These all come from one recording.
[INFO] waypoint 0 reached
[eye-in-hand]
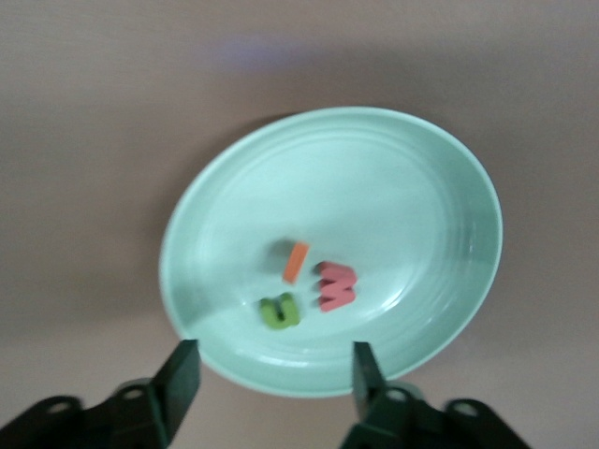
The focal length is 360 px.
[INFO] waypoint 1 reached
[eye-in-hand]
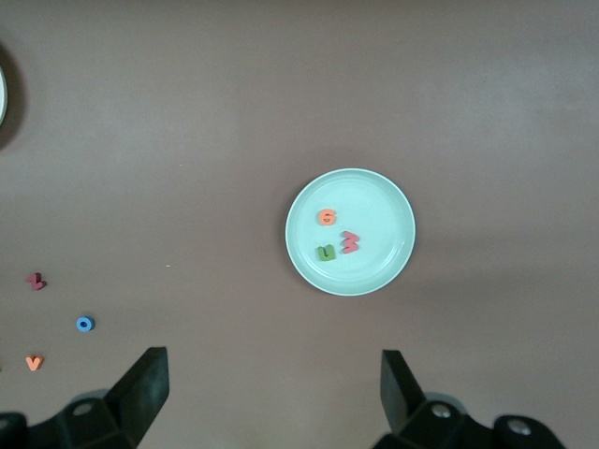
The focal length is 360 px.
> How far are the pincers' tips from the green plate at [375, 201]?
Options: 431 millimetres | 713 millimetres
431 millimetres
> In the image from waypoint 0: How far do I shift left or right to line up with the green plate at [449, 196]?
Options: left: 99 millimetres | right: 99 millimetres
right: 99 millimetres
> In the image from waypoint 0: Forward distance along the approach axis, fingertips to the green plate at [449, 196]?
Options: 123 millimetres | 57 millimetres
57 millimetres
